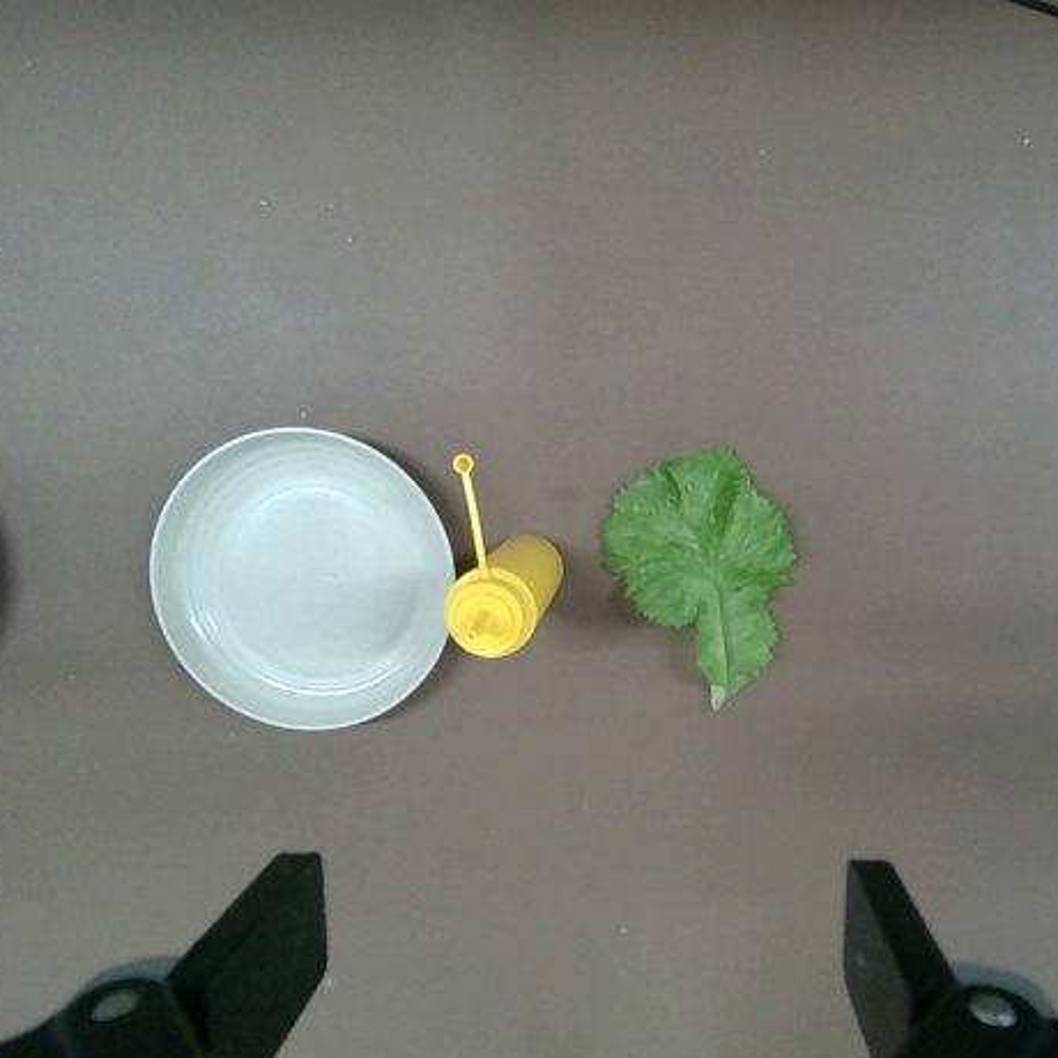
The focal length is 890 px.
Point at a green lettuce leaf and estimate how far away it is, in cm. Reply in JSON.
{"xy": [695, 546], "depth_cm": 57.3}
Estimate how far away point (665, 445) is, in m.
0.581
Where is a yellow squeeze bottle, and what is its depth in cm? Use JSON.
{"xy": [500, 599], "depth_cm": 44.3}
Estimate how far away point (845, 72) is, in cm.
54.4
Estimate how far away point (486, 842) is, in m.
0.622
